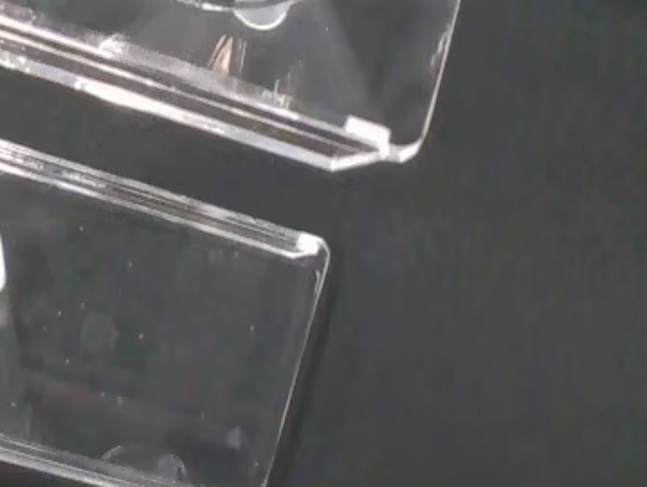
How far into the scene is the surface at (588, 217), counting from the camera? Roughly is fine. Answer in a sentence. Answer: It's about 40 cm away.
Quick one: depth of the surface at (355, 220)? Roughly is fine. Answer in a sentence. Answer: It's about 38 cm away.
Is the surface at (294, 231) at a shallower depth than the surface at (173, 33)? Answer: No.
